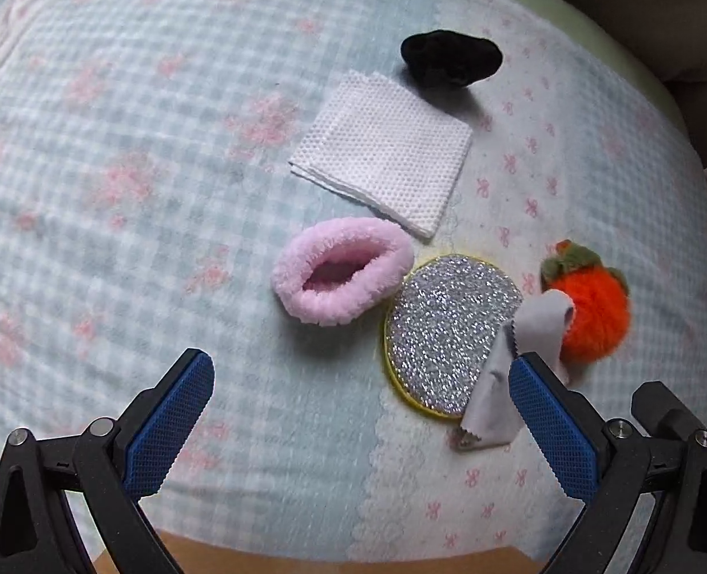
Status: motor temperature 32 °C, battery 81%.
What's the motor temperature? 32 °C
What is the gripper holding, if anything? The gripper is open and doesn't appear to be holding anything.
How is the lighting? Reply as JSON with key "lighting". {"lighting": "soft and somewhat dim"}
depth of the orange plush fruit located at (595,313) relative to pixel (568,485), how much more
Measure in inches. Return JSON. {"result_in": 5.0}
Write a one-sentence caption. Small soft household items lie scattered on a pastel patterned bedspread in front of an open robot gripper.
